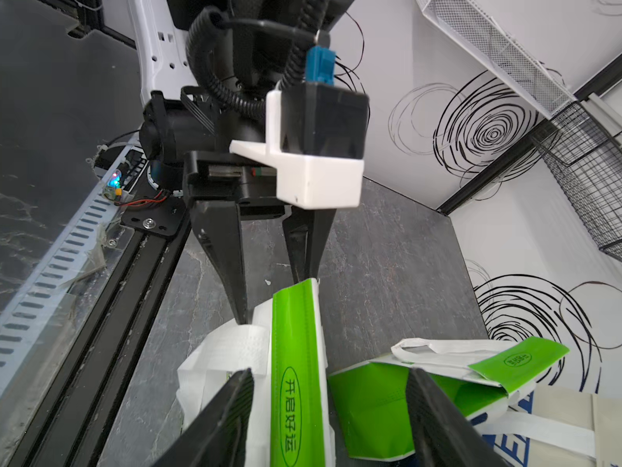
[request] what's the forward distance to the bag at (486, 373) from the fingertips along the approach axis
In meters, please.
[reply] 0.075 meters
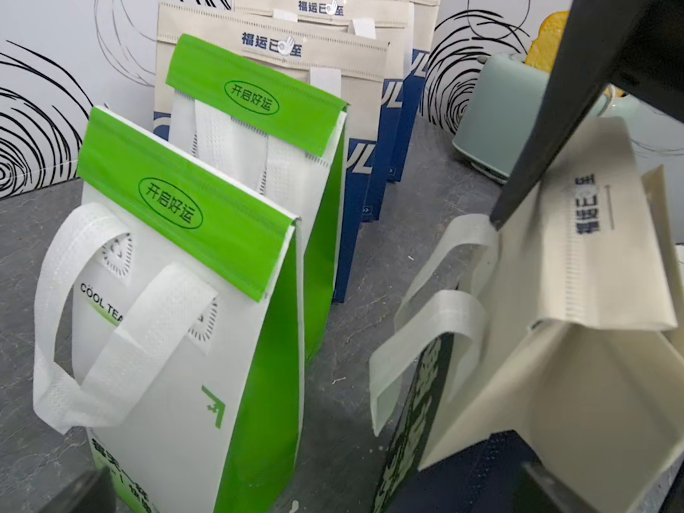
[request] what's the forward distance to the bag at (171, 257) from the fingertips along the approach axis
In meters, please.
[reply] 0.100 meters
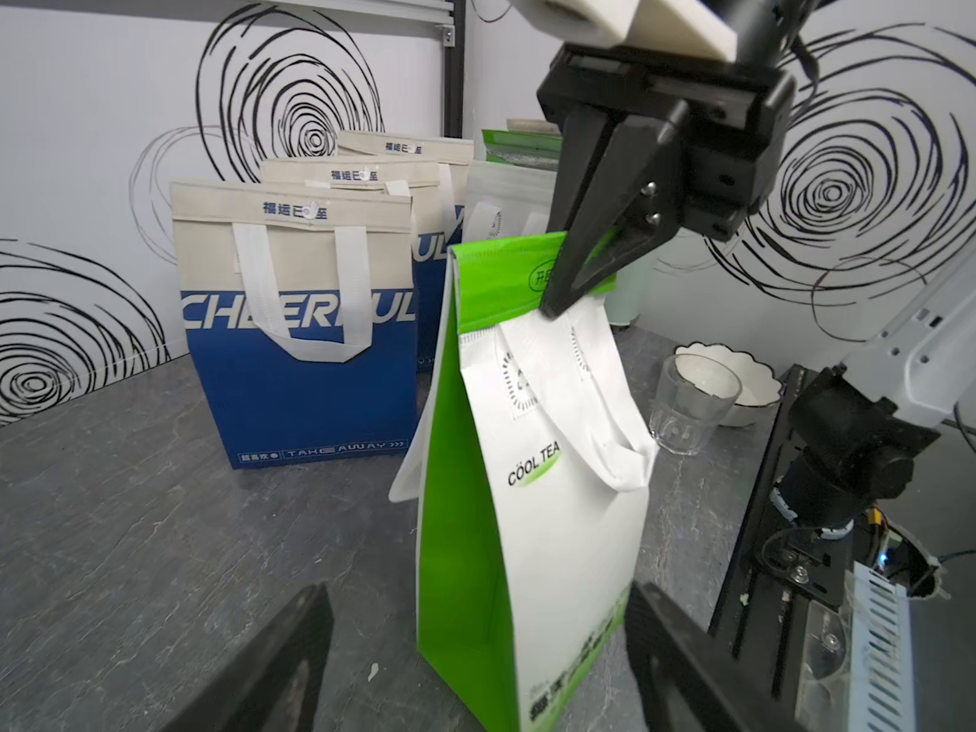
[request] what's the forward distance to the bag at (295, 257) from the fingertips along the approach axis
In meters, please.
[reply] 0.298 meters
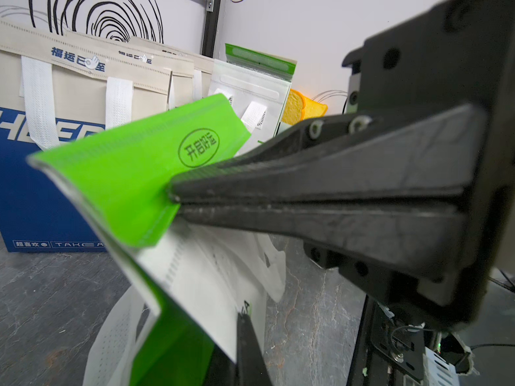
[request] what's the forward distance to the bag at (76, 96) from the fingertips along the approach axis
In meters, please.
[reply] 0.211 meters
